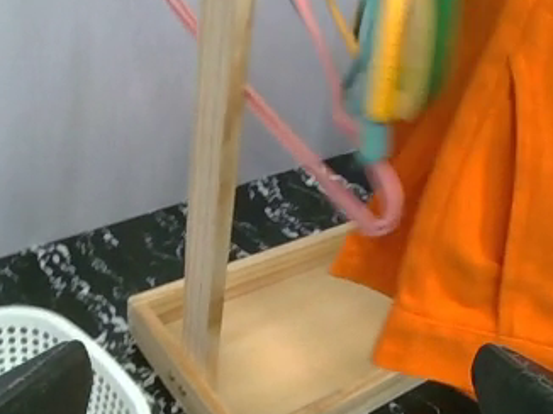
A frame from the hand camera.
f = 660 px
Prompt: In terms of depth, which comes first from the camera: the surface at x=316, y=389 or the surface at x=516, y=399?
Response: The surface at x=516, y=399

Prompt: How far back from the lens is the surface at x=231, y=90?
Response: About 19.1 inches

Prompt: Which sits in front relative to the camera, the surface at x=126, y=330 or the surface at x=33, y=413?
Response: The surface at x=33, y=413

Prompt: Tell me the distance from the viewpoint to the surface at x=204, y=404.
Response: About 24.8 inches

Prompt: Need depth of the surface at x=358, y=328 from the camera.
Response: About 31.9 inches

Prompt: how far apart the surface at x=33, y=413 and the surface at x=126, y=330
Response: About 26.7 inches

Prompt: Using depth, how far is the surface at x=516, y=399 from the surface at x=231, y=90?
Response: About 15.4 inches

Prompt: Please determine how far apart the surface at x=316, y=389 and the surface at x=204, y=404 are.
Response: About 5.7 inches

